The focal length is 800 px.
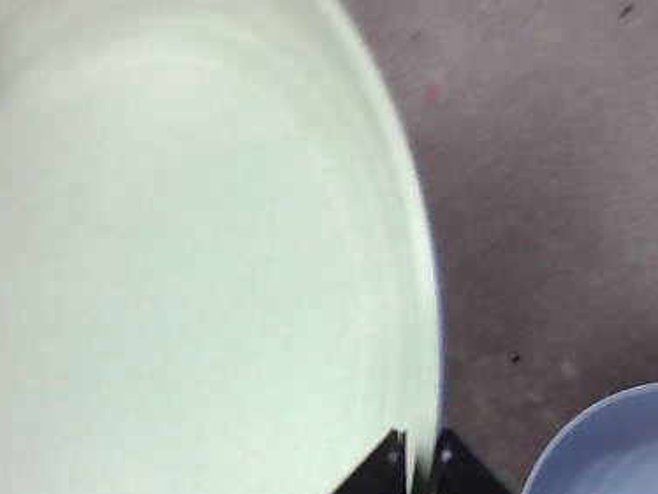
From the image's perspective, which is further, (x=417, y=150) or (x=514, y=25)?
(x=417, y=150)

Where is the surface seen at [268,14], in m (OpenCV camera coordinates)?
(-0.012, -0.046, 0.166)

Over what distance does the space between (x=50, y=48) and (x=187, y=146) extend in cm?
4.5

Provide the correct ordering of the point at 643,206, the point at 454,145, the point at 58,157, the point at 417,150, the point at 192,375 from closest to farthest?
the point at 192,375 < the point at 58,157 < the point at 643,206 < the point at 454,145 < the point at 417,150

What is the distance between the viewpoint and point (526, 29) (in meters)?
0.382

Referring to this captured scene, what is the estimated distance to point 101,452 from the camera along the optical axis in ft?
0.607

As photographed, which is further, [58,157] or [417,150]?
[417,150]

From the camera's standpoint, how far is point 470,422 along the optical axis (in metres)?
0.411

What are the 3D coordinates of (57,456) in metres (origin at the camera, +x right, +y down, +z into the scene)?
(-0.062, 0.049, 0.191)

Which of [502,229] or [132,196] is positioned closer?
[132,196]

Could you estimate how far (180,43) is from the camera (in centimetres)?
18.0

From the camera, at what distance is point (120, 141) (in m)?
0.187

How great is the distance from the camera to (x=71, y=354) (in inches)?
7.52

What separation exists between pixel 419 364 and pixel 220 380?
53 millimetres

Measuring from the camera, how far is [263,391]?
0.165 m

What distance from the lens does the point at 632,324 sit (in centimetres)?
32.4

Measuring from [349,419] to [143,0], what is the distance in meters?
0.101

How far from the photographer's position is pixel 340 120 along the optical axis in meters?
0.158

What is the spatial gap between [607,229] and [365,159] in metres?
0.213

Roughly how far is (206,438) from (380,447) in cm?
6.2

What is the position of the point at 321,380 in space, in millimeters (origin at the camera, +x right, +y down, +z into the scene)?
(-2, 27, 158)

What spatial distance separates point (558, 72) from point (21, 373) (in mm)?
266

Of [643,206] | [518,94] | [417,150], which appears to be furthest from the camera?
[417,150]
